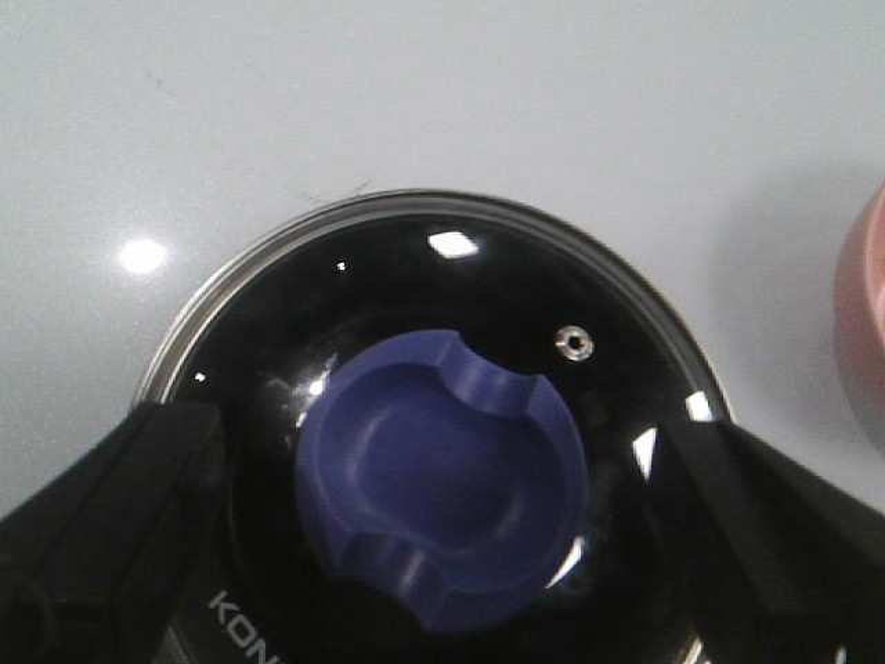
- How wide must the gripper open to fit around the knob? Tell me briefly.
- Somewhere near 2.3 in.
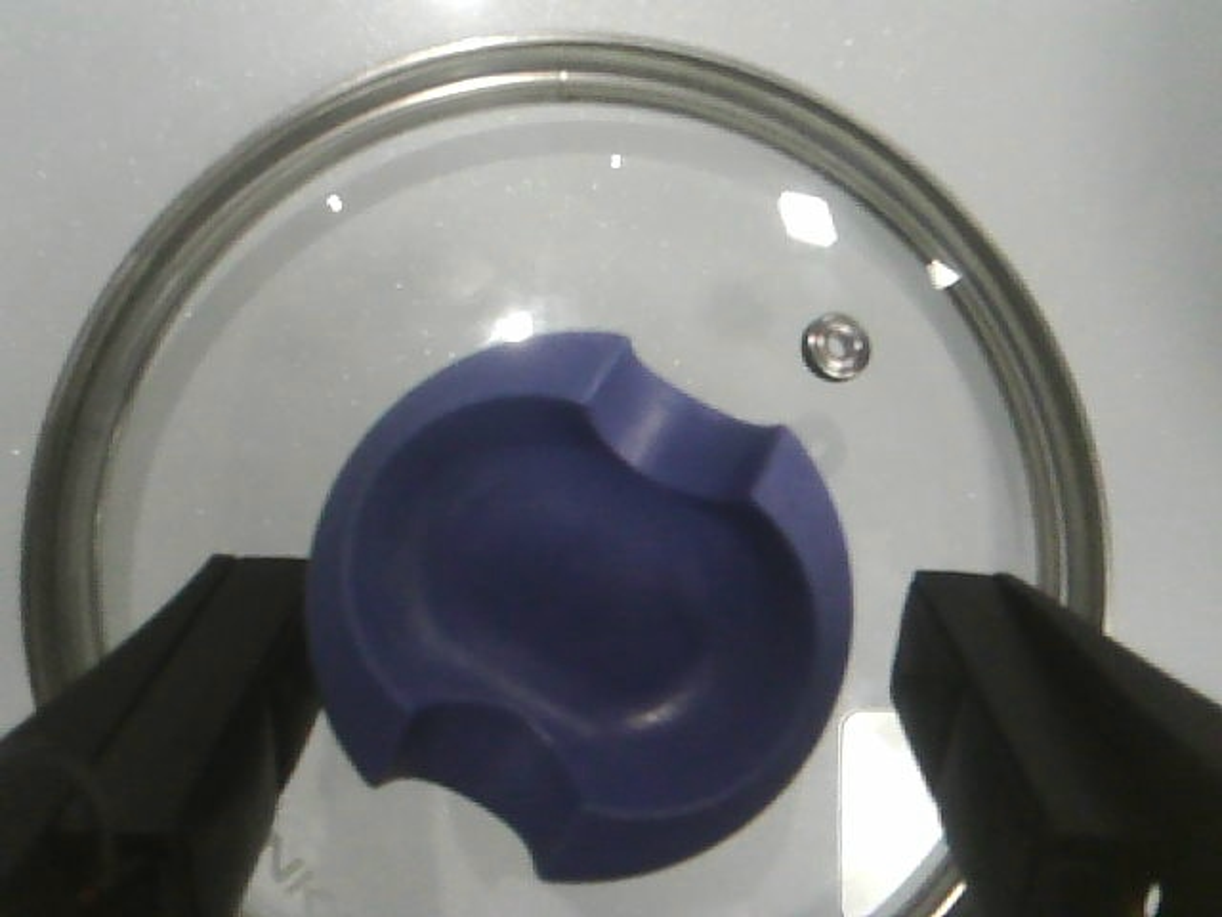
- How wide must the gripper open to fit around the small vent rivet? Tell me briefly.
- Somewhere near 0.4 in.
